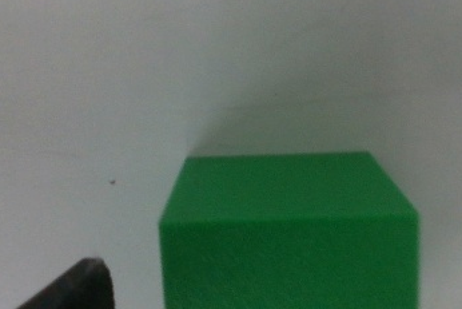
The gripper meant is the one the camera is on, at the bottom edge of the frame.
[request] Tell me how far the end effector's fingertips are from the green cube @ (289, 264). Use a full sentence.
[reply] The gap from the gripper tips to the green cube @ (289, 264) is around 8 millimetres.
